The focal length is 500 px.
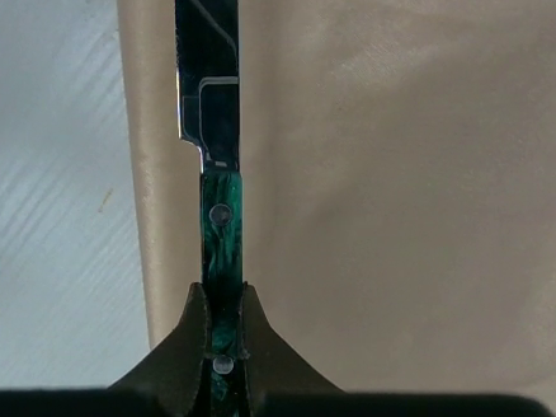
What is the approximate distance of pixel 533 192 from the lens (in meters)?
0.185

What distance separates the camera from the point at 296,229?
18.6cm

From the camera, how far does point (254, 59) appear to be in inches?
6.75

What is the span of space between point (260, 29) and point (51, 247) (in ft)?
0.370

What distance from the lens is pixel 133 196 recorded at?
0.181 meters

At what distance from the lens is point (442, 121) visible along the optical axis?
7.03 inches

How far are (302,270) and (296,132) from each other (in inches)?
2.03

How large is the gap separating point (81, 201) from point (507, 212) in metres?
0.157

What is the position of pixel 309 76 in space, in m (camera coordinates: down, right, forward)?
(-0.045, 0.010, 0.173)

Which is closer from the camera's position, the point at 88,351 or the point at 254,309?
the point at 254,309

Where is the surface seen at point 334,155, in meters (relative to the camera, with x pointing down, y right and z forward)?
(-0.019, 0.020, 0.180)

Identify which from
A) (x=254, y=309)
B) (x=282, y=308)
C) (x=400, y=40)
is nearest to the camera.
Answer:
(x=254, y=309)

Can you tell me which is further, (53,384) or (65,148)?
(53,384)

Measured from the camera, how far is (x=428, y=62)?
0.174 meters

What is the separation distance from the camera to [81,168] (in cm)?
17.9

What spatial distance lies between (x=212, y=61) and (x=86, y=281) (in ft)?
0.352

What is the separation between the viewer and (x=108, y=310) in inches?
7.57

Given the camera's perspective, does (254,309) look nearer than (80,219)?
Yes

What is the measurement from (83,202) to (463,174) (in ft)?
0.459

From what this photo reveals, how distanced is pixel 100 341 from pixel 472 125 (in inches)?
6.42

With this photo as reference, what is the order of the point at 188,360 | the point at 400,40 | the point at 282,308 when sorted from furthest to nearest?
the point at 282,308 > the point at 400,40 > the point at 188,360

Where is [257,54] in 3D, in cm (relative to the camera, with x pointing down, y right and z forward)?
(-5.3, -0.7, 17.1)

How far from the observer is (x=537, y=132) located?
0.180 metres
